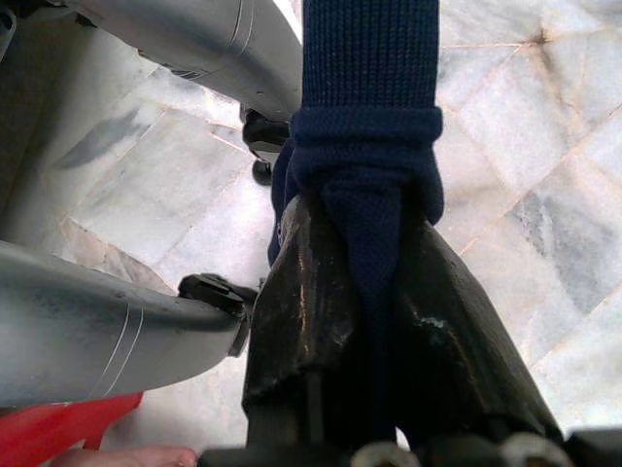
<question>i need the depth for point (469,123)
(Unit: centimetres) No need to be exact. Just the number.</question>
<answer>82</answer>
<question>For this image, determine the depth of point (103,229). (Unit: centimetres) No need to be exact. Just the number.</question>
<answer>84</answer>
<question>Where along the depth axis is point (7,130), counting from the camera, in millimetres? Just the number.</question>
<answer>876</answer>
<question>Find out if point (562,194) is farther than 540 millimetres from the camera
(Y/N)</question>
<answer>Y</answer>
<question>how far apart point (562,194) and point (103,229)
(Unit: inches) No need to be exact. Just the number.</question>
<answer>38</answer>
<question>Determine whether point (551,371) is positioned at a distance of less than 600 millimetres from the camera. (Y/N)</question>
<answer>N</answer>
